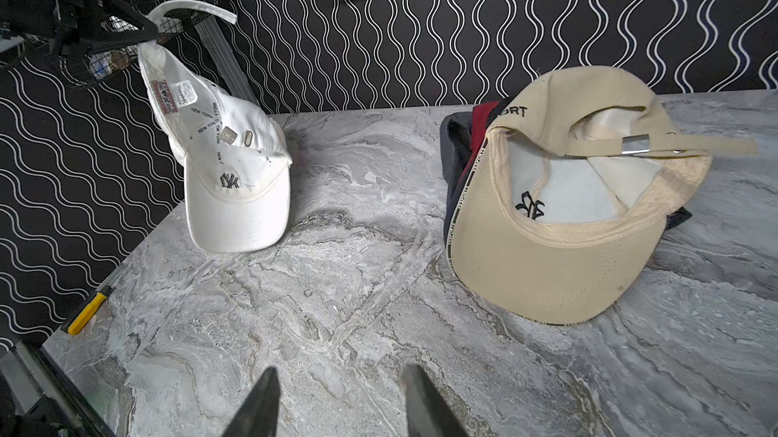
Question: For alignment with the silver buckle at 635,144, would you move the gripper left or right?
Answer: right

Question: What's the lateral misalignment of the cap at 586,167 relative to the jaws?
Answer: right 26.7 cm

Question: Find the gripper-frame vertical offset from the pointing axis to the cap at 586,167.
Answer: down 2.7 cm

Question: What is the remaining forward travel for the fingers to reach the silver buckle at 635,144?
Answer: 24.8 cm

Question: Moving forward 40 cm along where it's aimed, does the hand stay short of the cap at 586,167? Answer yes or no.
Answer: no

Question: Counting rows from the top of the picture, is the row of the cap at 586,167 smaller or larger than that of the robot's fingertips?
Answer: smaller

